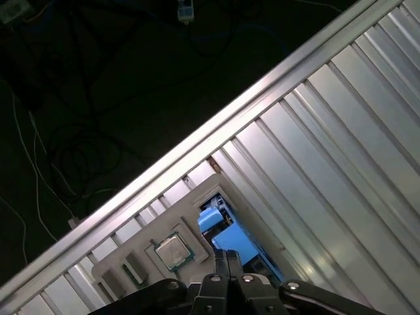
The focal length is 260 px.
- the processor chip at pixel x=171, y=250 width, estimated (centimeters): 3.4
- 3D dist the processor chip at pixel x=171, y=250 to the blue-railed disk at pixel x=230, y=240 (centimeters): 15.8
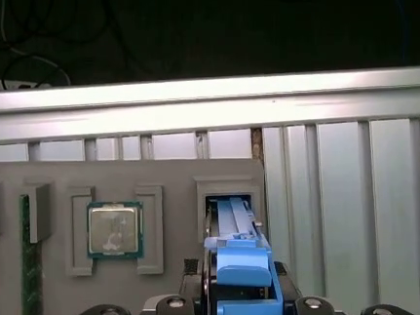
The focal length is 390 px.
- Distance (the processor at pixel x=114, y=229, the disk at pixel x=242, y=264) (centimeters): 15.3
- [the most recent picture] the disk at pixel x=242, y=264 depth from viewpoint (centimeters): 12.4
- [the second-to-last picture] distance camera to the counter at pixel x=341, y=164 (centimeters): 33.0
